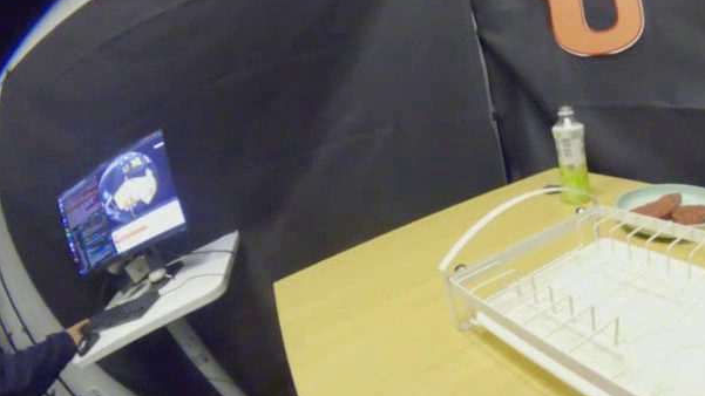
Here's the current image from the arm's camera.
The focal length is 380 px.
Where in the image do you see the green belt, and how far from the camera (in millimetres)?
This photo doesn't show any green belt.
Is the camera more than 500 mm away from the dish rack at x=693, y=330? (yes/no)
No
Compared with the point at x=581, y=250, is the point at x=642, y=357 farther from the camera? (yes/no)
No
